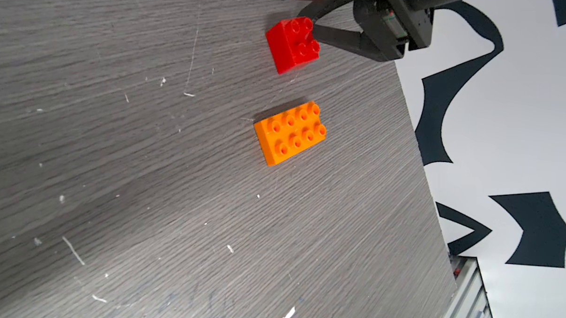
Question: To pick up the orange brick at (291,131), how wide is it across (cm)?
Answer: My estimate is 3.1 centimetres.

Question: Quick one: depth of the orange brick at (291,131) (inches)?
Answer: The camera is 9.5 inches from the orange brick at (291,131).

